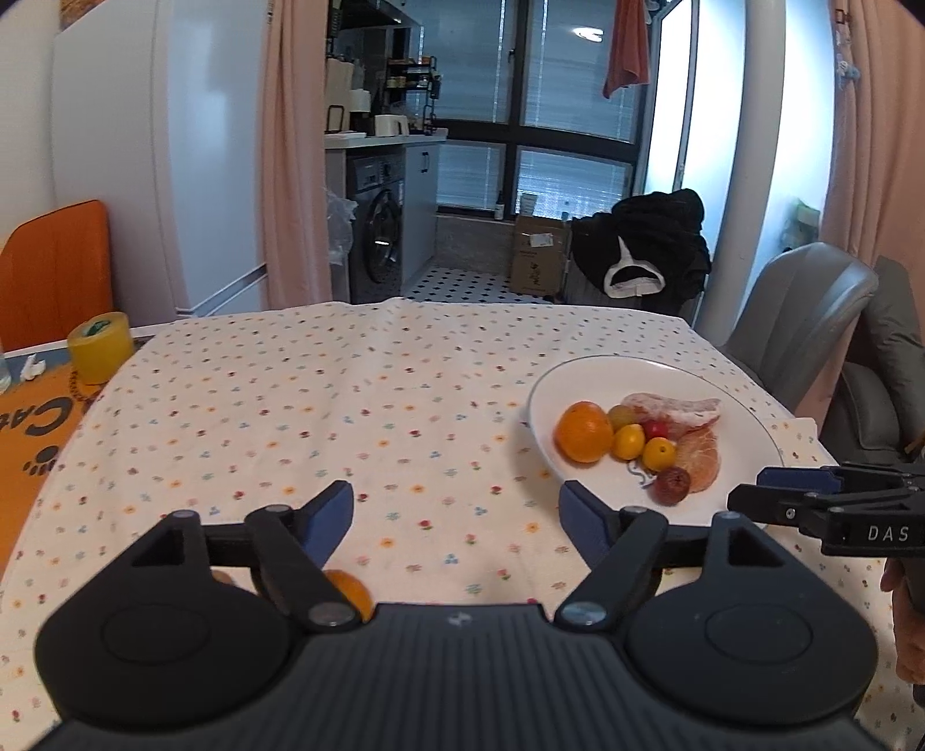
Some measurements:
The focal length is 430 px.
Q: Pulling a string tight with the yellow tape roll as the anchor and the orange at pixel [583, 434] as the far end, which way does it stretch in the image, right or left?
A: right
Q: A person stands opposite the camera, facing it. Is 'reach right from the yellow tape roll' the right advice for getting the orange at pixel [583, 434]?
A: no
